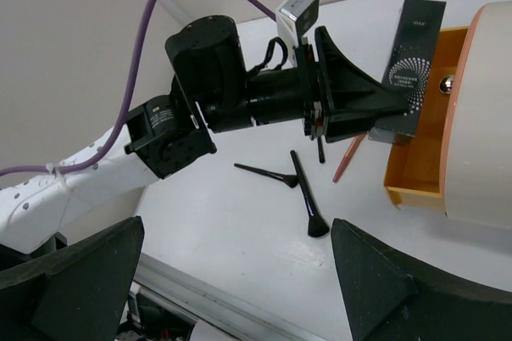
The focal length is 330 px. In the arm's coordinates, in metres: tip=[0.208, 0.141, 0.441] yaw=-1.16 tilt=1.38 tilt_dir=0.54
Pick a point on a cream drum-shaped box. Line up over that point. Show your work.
Cream drum-shaped box: pixel (486, 109)
Spot straight below the gripper: (418, 311)
Offset right in the picture ≈ 0.124 m
Offset up in the picture ≈ 0.130 m
Picture right, in the arm's axes = (cos(yaw), sin(yaw)) = (cos(-1.16), sin(-1.16)) = (0.399, -0.917)
Picture up, in the arm's axes = (-sin(yaw), cos(yaw)) = (0.917, 0.399)
Move = offset right × picture right + offset up × picture up = 0.124 × (0.399, -0.917) + 0.130 × (0.917, 0.399) = (0.169, -0.062) m
Target = tip + move = (0.208, 0.141) + (0.169, -0.062) = (0.377, 0.079) m
Distance to move = √(0.169² + (-0.062)²) = 0.180 m
Lined up before the move (within 0.02 m)? 0.180 ≥ 0.02, so no
